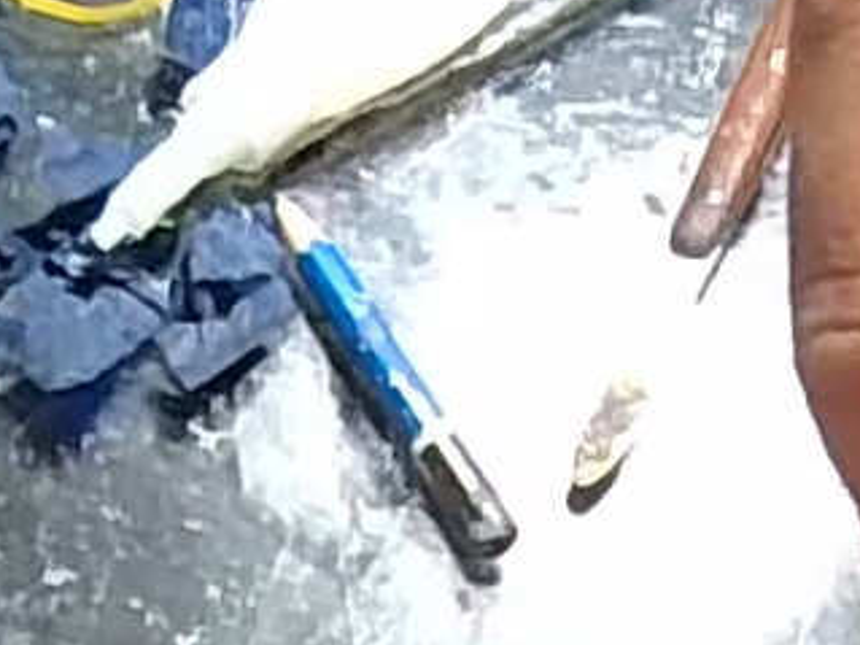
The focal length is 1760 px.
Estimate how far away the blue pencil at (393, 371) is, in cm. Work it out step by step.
Edge pixels: (272, 204), (500, 560)
Physical size across the view: about 6.2 cm
Size in the image = sqrt((500 - 272)^2 + (560 - 204)^2) = 423 px
Distance = focal length * physical size / size in the image = 1760 * 6.2 / 423 = 25.8 cm
